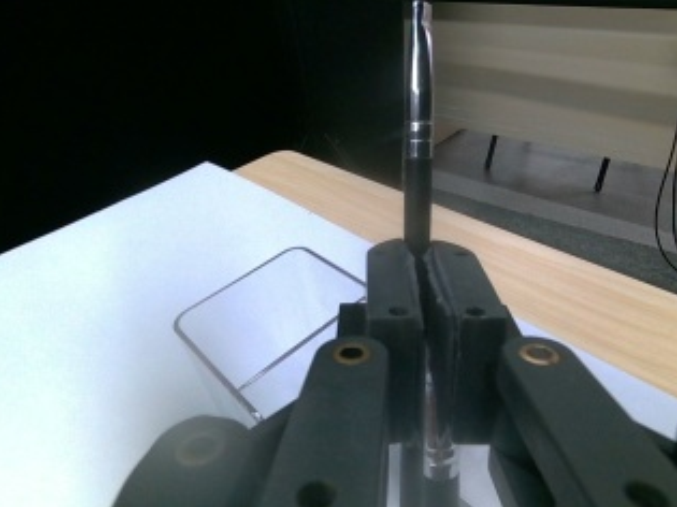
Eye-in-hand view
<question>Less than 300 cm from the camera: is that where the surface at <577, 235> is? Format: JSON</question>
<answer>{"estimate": true}</answer>
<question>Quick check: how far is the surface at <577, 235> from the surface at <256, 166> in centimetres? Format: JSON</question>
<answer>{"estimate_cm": 115.9}</answer>
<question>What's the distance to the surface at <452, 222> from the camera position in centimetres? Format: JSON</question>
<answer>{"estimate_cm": 40.8}</answer>
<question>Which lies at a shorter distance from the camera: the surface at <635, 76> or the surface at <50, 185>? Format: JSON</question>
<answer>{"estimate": "surface at <50, 185>"}</answer>
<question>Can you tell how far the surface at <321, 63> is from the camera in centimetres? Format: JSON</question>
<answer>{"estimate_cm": 102.8}</answer>
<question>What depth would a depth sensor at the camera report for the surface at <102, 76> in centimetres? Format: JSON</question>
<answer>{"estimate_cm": 72.3}</answer>
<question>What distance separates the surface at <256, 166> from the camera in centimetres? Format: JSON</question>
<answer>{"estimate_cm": 56.7}</answer>
